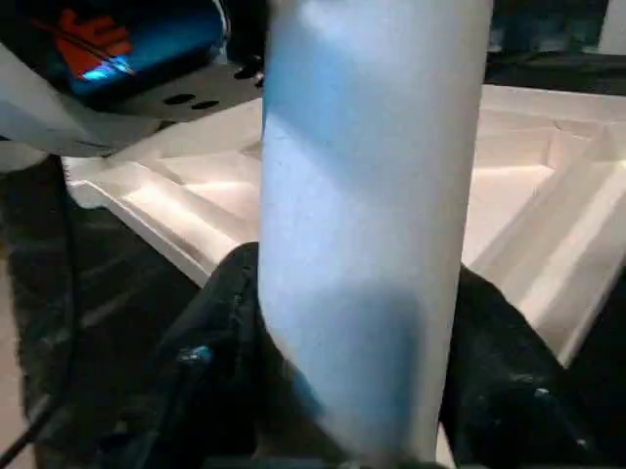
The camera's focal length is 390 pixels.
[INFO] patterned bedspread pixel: can't see any patterned bedspread
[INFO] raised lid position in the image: no raised lid visible
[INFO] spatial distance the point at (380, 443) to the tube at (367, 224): 1.7 inches
